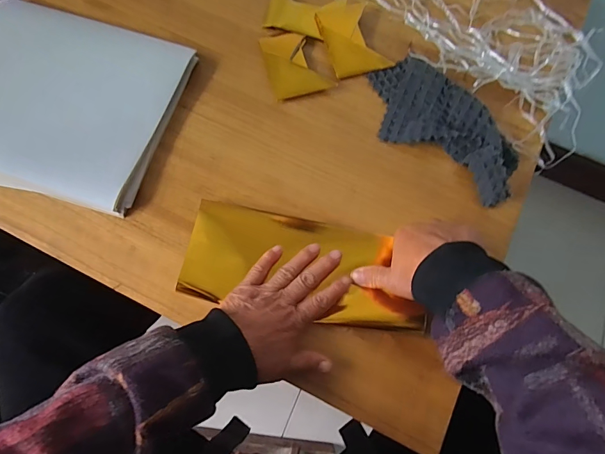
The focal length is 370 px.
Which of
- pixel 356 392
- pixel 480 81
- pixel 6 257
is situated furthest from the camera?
pixel 6 257

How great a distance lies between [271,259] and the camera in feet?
1.246

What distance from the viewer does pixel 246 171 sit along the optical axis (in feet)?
1.370

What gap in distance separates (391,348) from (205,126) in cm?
31.9

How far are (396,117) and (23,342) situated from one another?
52.1 cm

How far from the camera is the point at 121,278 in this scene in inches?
14.82

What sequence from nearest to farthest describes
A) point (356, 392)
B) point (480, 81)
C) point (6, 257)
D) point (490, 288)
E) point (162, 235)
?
point (490, 288) < point (356, 392) < point (162, 235) < point (480, 81) < point (6, 257)

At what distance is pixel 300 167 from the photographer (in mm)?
422

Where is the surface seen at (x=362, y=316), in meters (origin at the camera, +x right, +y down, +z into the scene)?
(0.062, 0.091, 0.379)

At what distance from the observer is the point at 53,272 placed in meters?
0.466

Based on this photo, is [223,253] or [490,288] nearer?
[490,288]

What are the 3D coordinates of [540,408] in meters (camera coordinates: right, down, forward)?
(0.139, 0.106, 0.216)

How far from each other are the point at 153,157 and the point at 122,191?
0.052m

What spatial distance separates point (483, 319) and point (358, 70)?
34.0 cm

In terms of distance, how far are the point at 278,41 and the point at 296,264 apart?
289 mm

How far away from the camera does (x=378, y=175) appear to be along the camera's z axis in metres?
0.426

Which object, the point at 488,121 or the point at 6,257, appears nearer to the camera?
the point at 488,121

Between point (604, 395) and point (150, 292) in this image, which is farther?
point (150, 292)

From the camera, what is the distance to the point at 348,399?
0.349 m

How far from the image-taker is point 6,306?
1.432 ft

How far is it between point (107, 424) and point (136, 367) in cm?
3.9

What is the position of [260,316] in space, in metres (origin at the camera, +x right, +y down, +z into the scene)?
(-0.038, 0.082, 0.339)

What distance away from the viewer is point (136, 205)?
0.397 meters
